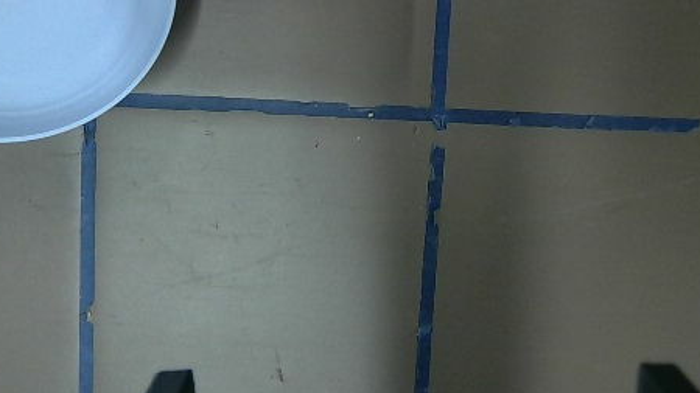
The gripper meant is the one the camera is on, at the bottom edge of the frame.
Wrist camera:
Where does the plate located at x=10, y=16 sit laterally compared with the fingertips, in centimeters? left by 23.9 centimeters
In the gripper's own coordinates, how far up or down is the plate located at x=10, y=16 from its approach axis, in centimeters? up by 9.4 centimeters
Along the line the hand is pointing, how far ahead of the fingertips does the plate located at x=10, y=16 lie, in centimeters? 31.9 centimeters
